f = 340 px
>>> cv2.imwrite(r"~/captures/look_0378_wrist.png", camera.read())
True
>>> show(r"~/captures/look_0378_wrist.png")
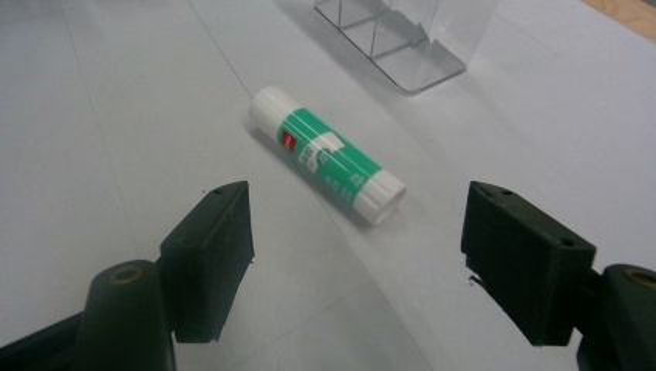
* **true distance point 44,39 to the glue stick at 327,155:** 9.5 inches.
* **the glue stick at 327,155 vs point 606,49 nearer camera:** The glue stick at 327,155.
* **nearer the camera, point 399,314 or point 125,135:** Point 399,314.
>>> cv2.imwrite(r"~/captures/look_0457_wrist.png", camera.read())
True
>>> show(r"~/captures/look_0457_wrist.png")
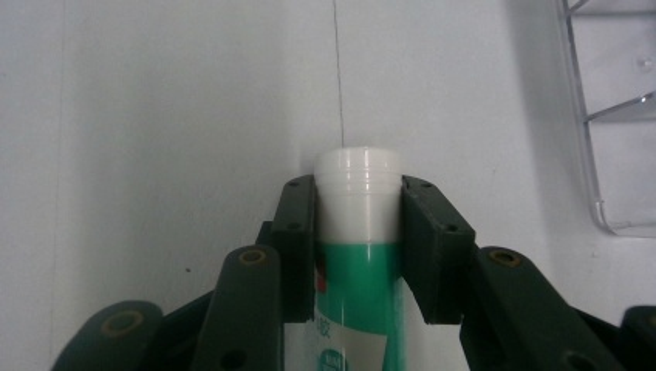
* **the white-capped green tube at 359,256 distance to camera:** 3.2 inches.
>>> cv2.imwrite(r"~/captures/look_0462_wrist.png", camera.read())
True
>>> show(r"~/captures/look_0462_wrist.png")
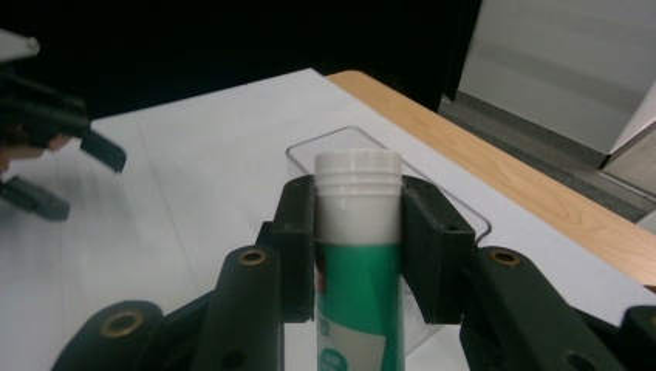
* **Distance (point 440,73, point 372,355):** 62.1 inches.
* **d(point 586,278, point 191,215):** 13.9 inches.
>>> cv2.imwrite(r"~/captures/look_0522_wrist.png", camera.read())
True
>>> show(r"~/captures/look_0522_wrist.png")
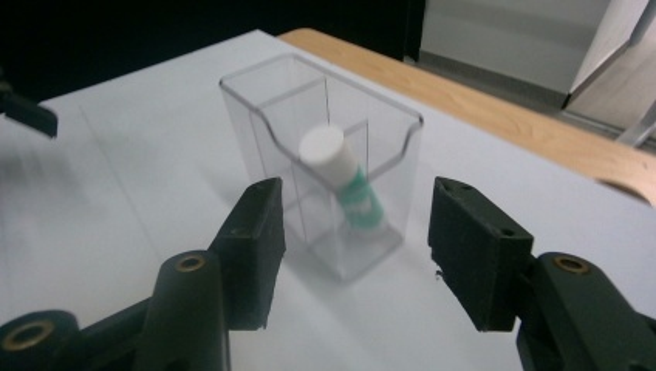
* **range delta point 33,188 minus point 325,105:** 2.8 inches.
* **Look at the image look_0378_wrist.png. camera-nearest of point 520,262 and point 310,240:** Point 520,262.
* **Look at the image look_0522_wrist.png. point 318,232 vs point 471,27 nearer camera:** Point 318,232.
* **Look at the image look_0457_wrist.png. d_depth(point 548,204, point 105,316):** 2.4 inches.
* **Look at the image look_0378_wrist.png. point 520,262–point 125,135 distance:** 8.4 inches.
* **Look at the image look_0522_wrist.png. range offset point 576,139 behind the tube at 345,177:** 6.2 inches.
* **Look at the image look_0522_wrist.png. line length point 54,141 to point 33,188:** 3.1 inches.
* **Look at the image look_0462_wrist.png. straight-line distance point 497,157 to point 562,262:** 7.2 inches.
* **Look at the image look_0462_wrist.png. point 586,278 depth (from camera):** 10.7 inches.
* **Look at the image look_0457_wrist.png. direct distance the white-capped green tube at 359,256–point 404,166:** 1.8 inches.
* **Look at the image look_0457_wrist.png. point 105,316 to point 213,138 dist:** 2.6 inches.
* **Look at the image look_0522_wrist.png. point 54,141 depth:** 14.7 inches.
